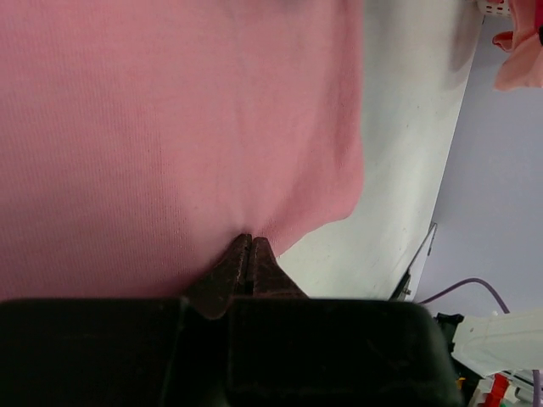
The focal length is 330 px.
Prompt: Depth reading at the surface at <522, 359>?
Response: 14.9 in

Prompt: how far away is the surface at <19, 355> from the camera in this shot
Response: 1.2 in

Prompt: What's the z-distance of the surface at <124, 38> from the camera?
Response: 3.3 in

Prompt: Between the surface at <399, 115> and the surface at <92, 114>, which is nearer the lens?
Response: the surface at <92, 114>

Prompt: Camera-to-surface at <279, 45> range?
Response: 5.3 in

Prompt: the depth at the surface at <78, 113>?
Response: 3.2 in

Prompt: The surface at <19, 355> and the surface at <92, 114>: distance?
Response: 2.6 in

